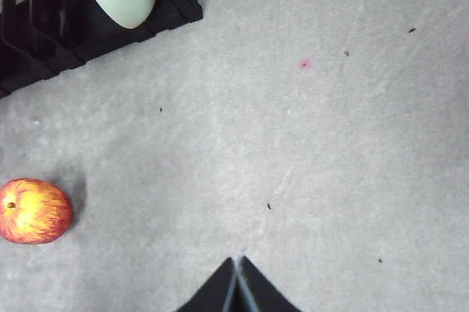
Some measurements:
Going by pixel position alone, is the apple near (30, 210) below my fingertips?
no

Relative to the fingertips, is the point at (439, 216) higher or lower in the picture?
higher

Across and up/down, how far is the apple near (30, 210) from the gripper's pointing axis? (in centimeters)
21.2 cm left, 8.1 cm down

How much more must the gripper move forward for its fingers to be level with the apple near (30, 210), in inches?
~9.3 in

